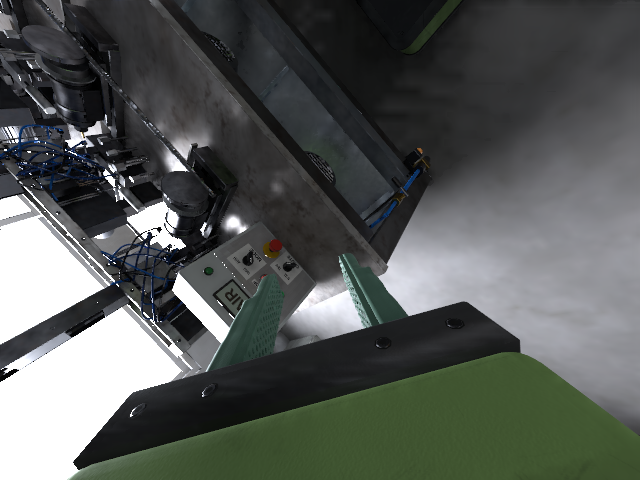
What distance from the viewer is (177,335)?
0.740 metres

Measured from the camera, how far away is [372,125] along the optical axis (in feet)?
3.402

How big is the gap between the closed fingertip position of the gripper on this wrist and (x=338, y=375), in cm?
12.7

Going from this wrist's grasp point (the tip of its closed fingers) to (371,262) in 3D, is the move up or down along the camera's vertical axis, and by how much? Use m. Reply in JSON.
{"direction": "down", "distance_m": 0.027}

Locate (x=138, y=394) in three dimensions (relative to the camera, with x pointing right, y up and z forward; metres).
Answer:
(-0.056, -0.048, 0.070)

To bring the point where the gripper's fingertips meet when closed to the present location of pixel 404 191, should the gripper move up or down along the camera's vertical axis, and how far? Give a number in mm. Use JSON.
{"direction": "up", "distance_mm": 179}

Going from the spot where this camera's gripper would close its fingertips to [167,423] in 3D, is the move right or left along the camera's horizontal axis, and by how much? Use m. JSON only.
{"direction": "left", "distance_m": 0.031}

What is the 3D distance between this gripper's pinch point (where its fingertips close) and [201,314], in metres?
0.526

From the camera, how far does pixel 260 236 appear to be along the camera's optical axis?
67.8 cm

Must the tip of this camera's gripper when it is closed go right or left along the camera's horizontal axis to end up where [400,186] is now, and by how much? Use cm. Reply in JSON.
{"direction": "right", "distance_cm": 25.2}

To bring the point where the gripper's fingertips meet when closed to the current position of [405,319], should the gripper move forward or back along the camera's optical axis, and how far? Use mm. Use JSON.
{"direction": "back", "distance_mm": 113}

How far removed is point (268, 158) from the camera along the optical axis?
1.920ft

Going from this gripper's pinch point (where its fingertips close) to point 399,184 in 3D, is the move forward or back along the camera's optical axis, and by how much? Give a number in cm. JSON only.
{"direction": "forward", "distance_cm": 50.5}

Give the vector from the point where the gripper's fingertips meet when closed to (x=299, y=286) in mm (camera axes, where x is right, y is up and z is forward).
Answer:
(-54, -109, 494)

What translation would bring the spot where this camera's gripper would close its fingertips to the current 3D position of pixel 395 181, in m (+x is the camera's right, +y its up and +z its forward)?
(0.237, 0.208, 0.504)

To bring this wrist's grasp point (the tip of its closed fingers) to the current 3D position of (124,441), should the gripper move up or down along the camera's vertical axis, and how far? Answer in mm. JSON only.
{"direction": "down", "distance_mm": 19}

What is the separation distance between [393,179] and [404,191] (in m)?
0.050

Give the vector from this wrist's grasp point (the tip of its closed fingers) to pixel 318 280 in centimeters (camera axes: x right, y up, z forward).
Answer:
(0.3, -10.0, 54.5)
